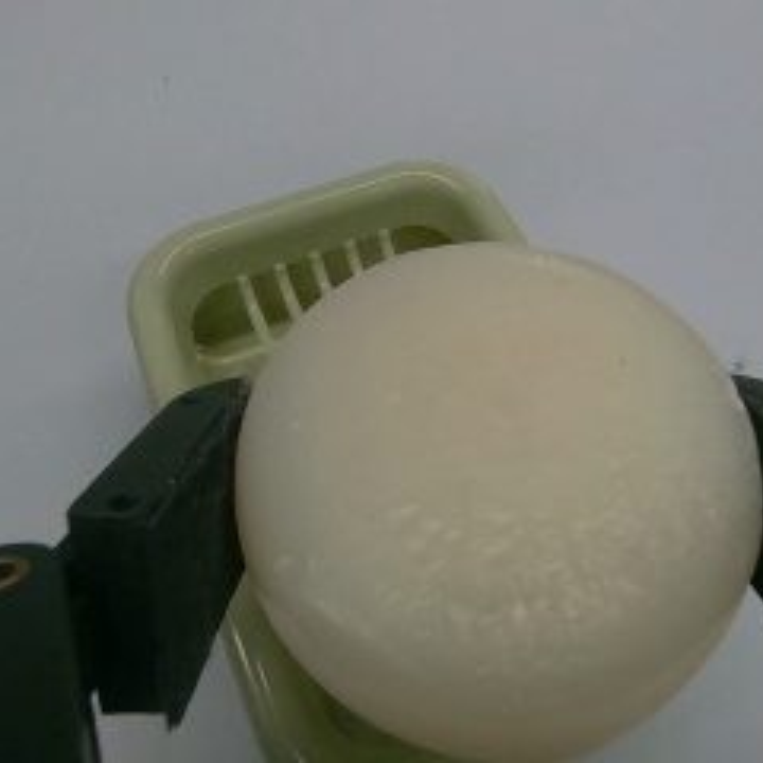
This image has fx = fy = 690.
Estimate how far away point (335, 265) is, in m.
0.16
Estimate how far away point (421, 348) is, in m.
0.08
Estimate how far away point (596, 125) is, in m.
0.21
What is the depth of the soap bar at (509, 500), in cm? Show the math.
Actual span ≈ 6.0 cm
Opposite edges: (236, 500), (761, 500)
Span in the image = 761 - 236 = 525 px
Distance from the camera = focal length · actual span / span in the image = 690 · 6.0 / 525 = 7.9 cm
